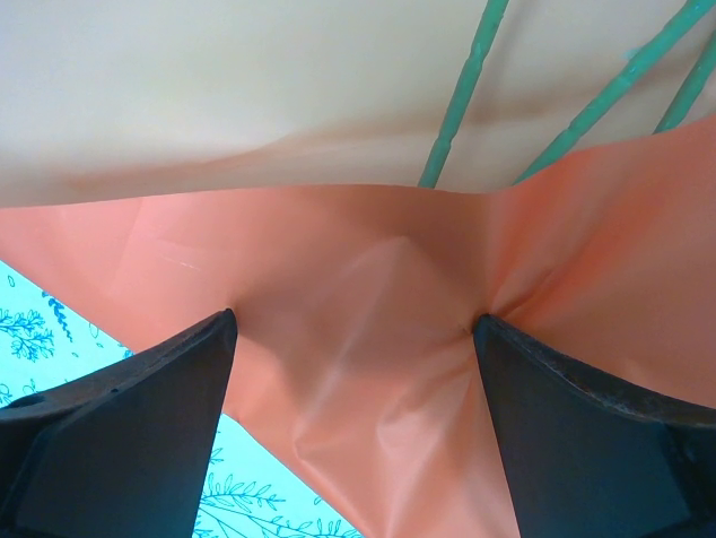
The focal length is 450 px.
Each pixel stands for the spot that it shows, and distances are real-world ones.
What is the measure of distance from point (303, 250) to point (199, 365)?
0.049 m

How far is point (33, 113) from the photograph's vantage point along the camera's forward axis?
163 millimetres

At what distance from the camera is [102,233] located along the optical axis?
0.162 meters

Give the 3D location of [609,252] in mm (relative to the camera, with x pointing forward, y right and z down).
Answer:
(130, 74, -5)

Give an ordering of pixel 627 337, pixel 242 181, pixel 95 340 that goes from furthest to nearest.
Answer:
pixel 95 340 → pixel 242 181 → pixel 627 337

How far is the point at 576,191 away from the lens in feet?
0.422

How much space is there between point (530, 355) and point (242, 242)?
0.317ft

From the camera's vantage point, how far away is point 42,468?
0.060 meters

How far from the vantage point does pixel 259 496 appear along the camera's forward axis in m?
0.184

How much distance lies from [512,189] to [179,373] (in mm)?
105

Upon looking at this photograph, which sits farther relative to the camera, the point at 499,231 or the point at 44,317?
the point at 44,317

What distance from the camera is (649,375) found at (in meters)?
0.133

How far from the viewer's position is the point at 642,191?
126 millimetres

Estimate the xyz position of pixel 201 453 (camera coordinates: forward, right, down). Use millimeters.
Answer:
(119, -42, 50)

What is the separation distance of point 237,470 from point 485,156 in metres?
0.155

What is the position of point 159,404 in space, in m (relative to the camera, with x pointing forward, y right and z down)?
(0.095, -0.042, 0.029)

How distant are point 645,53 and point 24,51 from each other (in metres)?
0.204

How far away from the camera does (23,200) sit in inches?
6.78

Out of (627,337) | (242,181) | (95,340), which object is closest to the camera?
(627,337)

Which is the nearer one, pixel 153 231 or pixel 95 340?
pixel 153 231

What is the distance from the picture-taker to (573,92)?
0.129 meters

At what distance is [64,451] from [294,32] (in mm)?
129

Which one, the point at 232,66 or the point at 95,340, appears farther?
the point at 95,340
